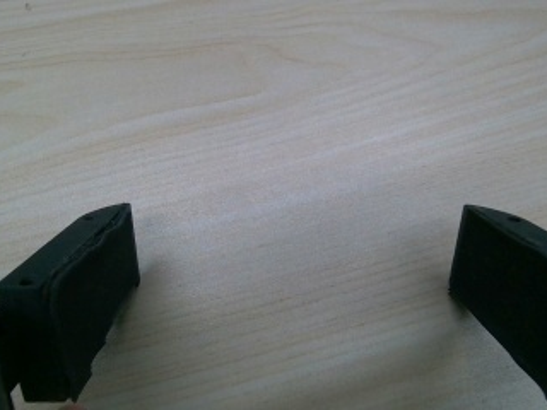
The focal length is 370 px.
Judging from the image, how far is pixel 93,77 from pixel 383,279? Use centimeters. Digits only.
Answer: 12.4
Of pixel 146,359 and pixel 141,140, which has the smaller depth?
Answer: pixel 146,359
Which is more close to camera, pixel 438,240 or pixel 93,77?
Answer: pixel 438,240
At what distance from the camera does pixel 123,311 appear? Use centimeters. Digits only.
Answer: 9.8
the depth at pixel 180,311? Use centimeters. Digits only.
Answer: 9.9
What is the distance between the camera and pixel 383,279? Use centimeters. Digits only.
Answer: 10.4
How far is it from pixel 146,359 over to pixel 438,240? Use centimeters. Digits only.
Answer: 8.7
